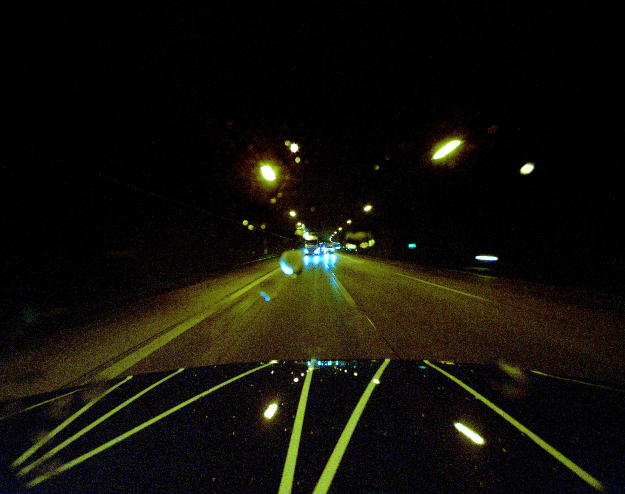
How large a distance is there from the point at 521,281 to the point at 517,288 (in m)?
1.45

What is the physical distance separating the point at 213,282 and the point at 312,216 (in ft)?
63.7

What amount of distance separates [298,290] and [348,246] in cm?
6196

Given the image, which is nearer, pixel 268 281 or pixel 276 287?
pixel 276 287

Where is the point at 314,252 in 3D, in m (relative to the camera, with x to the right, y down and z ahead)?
(0.13, 0.67, 43.13)

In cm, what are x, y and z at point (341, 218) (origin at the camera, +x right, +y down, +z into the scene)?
(390, -438, 3088)

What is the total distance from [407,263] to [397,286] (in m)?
12.2

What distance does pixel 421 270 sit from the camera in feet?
48.6

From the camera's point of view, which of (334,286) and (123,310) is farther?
(334,286)

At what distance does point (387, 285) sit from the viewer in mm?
9181

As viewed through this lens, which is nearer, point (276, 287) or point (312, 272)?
point (276, 287)

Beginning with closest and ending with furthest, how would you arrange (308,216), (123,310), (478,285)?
(123,310)
(478,285)
(308,216)

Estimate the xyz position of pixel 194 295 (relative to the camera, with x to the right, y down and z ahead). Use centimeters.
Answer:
(-431, 167, 793)

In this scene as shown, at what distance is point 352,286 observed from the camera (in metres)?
9.15

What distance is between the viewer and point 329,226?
37.3 m

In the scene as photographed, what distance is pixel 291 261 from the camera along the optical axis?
24.5 meters

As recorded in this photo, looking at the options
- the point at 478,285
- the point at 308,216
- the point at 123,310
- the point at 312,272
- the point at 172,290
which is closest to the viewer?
the point at 123,310

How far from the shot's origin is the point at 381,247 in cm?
3167

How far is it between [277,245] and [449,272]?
28.4 m

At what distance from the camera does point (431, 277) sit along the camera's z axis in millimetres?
11565

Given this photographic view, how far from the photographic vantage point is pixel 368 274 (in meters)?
13.3

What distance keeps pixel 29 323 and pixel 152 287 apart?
3783 millimetres

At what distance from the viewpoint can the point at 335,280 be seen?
10.9m
